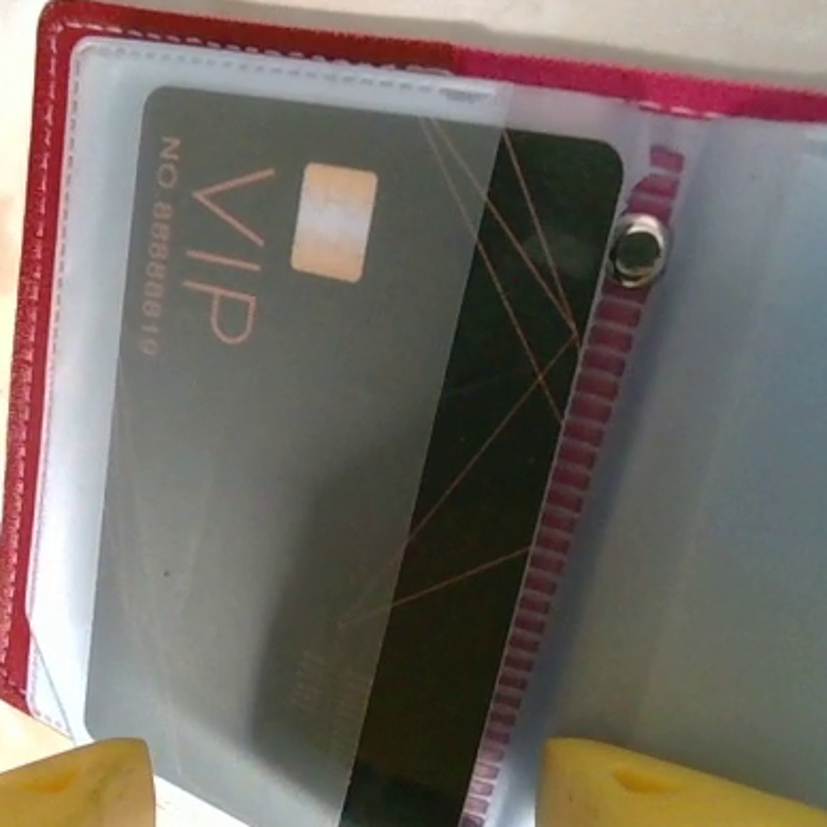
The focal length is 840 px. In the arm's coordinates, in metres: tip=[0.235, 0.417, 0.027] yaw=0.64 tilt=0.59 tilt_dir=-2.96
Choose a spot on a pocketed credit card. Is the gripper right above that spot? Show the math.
Pocketed credit card: at (363, 284)
Going straight down, the gripper lands at: (380, 747)
Error right in the picture ≈ -0.002 m
Error up in the picture ≈ 0.054 m
Picture right, in the arm's axes = (cos(yaw), sin(yaw)) = (cos(0.64), sin(0.64)) = (0.802, 0.597)
Picture up, in the arm's axes = (-sin(yaw), cos(yaw)) = (-0.597, 0.802)
Move = error right * picture right + error up * picture up = -0.002 * (0.802, 0.597) + 0.054 * (-0.597, 0.802) = (-0.034, 0.042) m
Target = tip + move = (0.235, 0.417) + (-0.034, 0.042) = (0.201, 0.459) m
Distance to move = sqrt((-0.034)^2 + 0.042^2) = 0.054 m
Lined up (within 0.02 m)? 0.054 >= 0.02, so no
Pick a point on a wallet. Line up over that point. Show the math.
Wallet: at (452, 374)
Going straight down, the gripper lands at: (380, 747)
Error right in the picture ≈ 0.008 m
Error up in the picture ≈ 0.045 m
Picture right, in the arm's axes = (cos(yaw), sin(yaw)) = (cos(0.64), sin(0.64)) = (0.802, 0.597)
Picture up, in the arm's axes = (-sin(yaw), cos(yaw)) = (-0.597, 0.802)
Move = error right * picture right + error up * picture up = 0.008 * (0.802, 0.597) + 0.045 * (-0.597, 0.802) = (-0.020, 0.041) m
Target = tip + move = (0.235, 0.417) + (-0.020, 0.041) = (0.215, 0.458) m
Distance to move = sqrt((-0.020)^2 + 0.041^2) = 0.046 m
Already lined up (within 0.02 m)? 0.046 >= 0.02, so no
